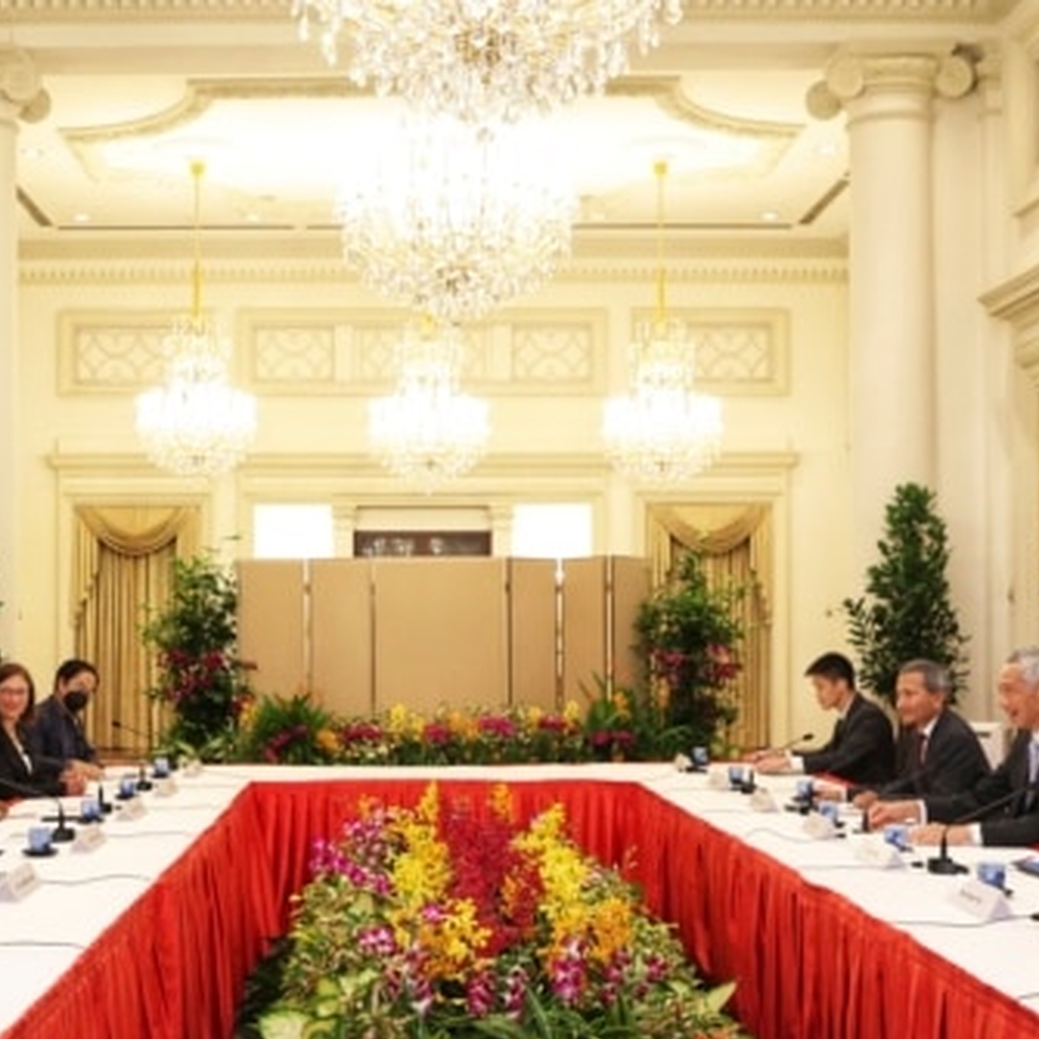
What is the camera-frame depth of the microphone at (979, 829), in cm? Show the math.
Edge pixels: (920, 843), (1025, 796)
True span across the line of sight ≈ 29.7 cm
Span in the image = √((1025 - 920)² + (843 - 796)²) = 115 px
Focal length ≈ 1610 px
Depth = focal length × true span / span in the image = 1610 × 29.7 / 115 = 415.8 cm
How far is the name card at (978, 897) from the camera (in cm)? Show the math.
Edge pixels: (954, 893), (1011, 915)
True span across the line of sight ≈ 13.3 cm
Span in the image = √((1011 - 954)² + (915 - 893)²) = 61 px
Depth = focal length × true span / span in the image = 1610 × 13.3 / 61 = 351.0 cm
